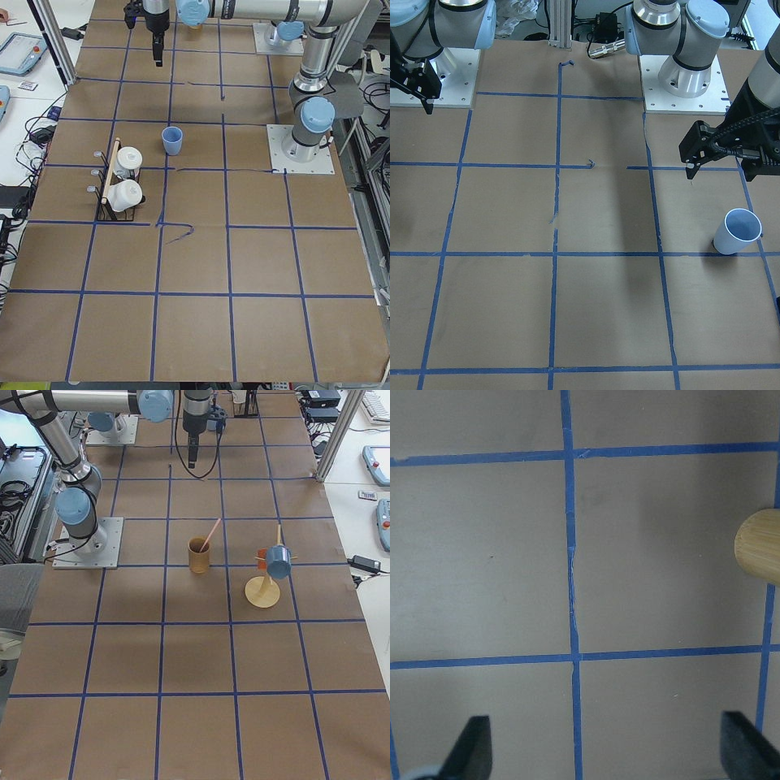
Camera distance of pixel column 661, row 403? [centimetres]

40.7 cm

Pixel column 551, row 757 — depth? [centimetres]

50.1 cm

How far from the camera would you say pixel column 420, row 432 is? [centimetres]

40.1 cm

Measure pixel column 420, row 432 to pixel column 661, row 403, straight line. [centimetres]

26.1 cm

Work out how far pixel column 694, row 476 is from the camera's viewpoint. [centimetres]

42.6 cm

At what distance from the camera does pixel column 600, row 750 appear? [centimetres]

50.1 cm

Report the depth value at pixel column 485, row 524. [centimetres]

42.7 cm

